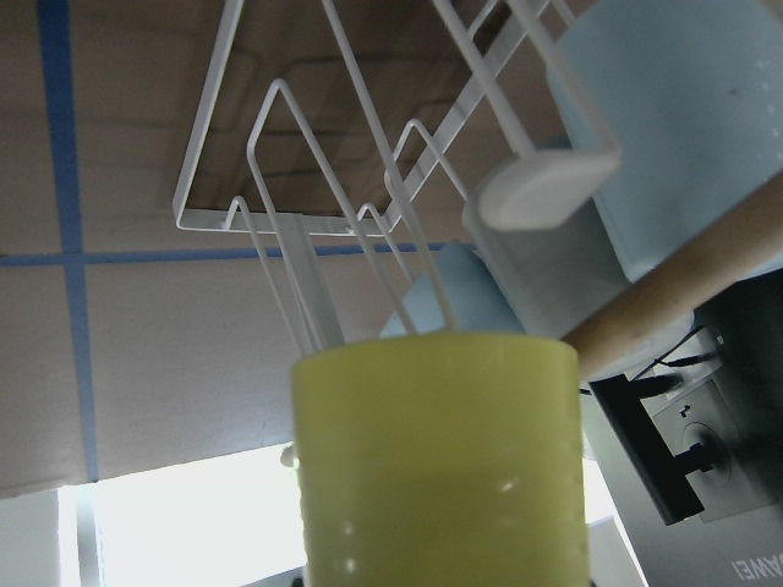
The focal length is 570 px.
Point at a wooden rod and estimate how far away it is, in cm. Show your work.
Position in the image: (746, 237)
Edge pixels: (669, 257), (702, 301)
Apparent size = √((702 − 669)² + (301 − 257)²) = 55 px
True size ≈ 1.2 cm
Distance = focal length × true size / apparent size = 570 × 1.2 / 55 = 12.4 cm
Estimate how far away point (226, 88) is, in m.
0.247
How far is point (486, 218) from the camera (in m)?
0.103
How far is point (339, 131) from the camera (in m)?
0.291
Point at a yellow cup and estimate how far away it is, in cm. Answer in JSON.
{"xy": [438, 440], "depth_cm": 10.0}
